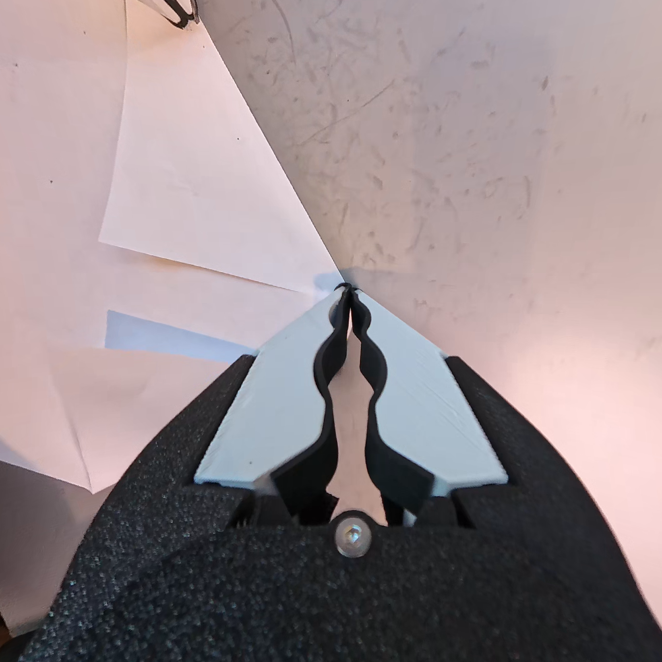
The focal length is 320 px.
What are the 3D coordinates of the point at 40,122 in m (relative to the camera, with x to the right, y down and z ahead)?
(-0.126, -0.092, 0.151)

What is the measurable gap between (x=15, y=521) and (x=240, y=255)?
241 millimetres

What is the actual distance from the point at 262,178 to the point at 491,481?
14.1 centimetres

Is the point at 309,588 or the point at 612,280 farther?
the point at 612,280

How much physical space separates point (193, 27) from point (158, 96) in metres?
0.029

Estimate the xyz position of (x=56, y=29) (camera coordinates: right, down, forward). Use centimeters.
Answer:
(-11.0, -12.2, 13.9)

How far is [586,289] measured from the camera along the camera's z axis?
137mm

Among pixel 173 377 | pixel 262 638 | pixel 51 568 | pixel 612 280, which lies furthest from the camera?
pixel 51 568

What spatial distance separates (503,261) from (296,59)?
119 millimetres

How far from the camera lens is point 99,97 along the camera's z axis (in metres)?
0.144

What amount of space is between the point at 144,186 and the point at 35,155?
51 mm

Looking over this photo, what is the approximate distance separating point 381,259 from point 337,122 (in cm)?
5.9

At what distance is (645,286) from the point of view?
0.132 meters

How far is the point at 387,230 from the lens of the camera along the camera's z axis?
0.143 metres

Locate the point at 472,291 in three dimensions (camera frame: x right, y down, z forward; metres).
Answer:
(0.066, -0.018, 0.145)

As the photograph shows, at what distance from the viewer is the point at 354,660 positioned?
40 millimetres

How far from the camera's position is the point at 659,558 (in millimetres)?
170

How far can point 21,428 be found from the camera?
0.205 meters

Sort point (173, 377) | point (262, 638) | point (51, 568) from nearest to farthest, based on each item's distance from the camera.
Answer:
point (262, 638), point (173, 377), point (51, 568)

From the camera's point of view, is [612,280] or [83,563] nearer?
[83,563]

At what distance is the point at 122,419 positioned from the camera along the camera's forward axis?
19.4 cm

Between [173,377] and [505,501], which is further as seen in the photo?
[173,377]

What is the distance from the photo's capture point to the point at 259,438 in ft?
0.241
